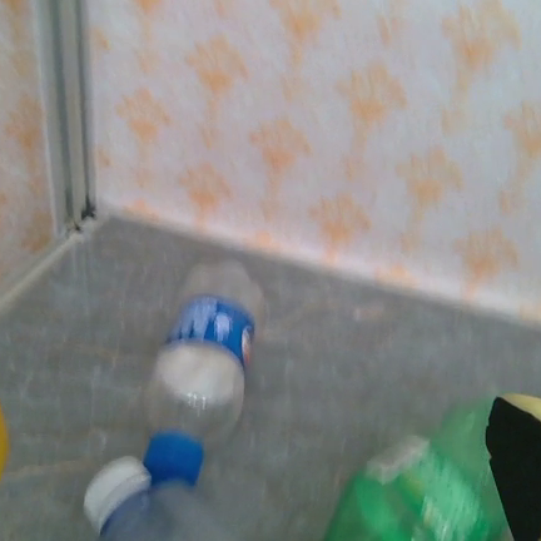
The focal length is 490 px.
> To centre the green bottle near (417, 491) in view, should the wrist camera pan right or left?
Right.
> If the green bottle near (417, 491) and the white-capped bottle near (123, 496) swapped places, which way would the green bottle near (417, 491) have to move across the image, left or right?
Left.
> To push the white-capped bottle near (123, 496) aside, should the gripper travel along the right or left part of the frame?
Left.
